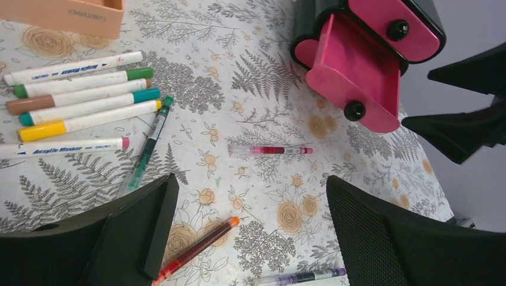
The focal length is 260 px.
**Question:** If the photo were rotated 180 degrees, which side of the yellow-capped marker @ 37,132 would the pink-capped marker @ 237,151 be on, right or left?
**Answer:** Left.

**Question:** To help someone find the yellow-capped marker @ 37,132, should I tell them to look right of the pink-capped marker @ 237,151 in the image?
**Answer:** No.

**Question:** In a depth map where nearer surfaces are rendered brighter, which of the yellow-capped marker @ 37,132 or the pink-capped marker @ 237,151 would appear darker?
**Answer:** The pink-capped marker.

